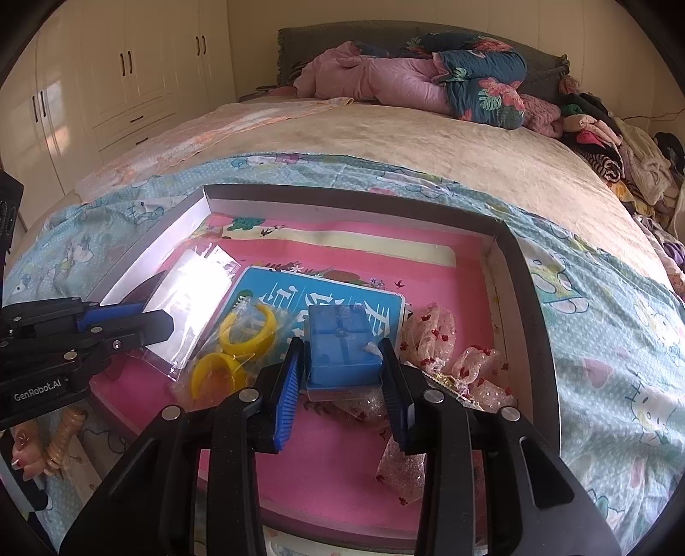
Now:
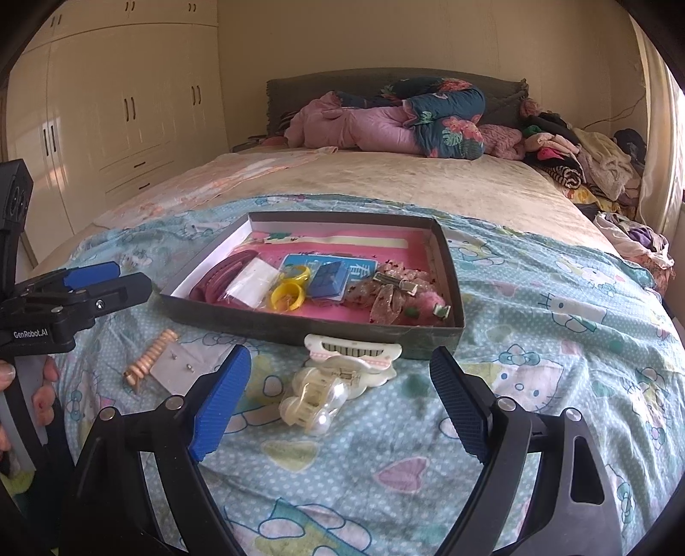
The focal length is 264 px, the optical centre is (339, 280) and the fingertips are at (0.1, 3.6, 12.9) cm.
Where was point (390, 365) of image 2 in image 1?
out of view
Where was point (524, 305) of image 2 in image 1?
[613, 409]
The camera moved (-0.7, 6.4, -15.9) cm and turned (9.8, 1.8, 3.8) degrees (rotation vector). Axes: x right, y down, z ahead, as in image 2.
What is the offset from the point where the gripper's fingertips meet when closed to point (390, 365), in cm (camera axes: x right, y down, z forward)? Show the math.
Same point in image 1: out of view, so can't triangulate
Depth ≈ 19.9 cm
Right of the camera ≈ 4.0 cm
Down from the camera ≈ 6.7 cm
From the fingertips = (right, down, depth) - fingertips = (4.0, 6.7, 19.9) - (0.1, 3.6, 12.9) = (3.9, 3.1, 7.0) cm
Would the fingertips close on that exact spot? no
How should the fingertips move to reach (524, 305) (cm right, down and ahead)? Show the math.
Same point in image 1: (613, 409)
Lens distortion: too large to triangulate
Depth ≈ 22.0 cm
Right of the camera ≈ 18.8 cm
Down from the camera ≈ 2.5 cm
From the fingertips = (right, down, depth) - fingertips = (18.8, 2.5, 22.0) - (0.1, 3.6, 12.9) = (18.7, -1.1, 9.1) cm
Would the fingertips close on that exact spot? no
